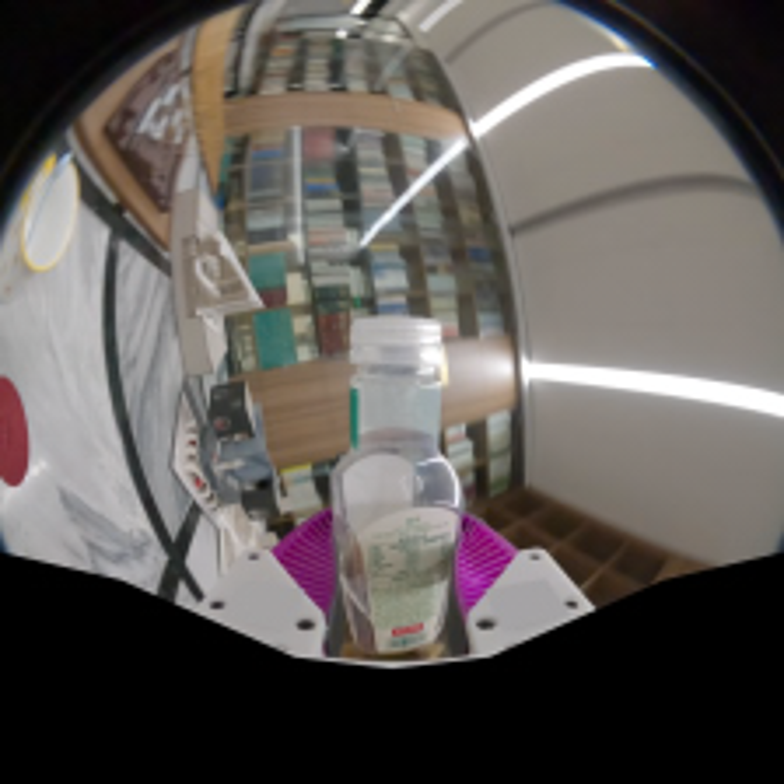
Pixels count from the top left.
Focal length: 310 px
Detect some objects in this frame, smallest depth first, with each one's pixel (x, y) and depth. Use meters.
book: [267, 271], 2.049 m
book: [274, 330], 2.129 m
book: [295, 281], 2.139 m
book: [334, 292], 2.260 m
book: [334, 327], 2.294 m
book: [299, 474], 2.301 m
book: [386, 302], 2.427 m
book: [435, 281], 2.559 m
book: [502, 421], 3.032 m
book: [502, 442], 3.061 m

